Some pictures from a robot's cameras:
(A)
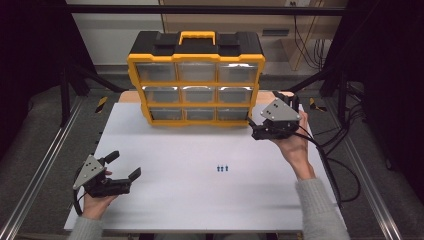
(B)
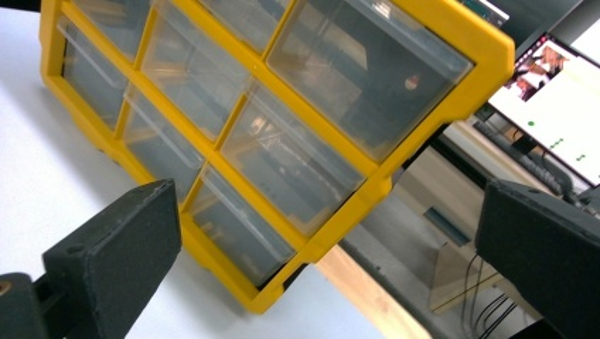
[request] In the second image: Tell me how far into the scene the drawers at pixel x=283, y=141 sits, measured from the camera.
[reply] About 0.250 m
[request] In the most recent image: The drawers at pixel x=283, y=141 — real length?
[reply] About 0.114 m
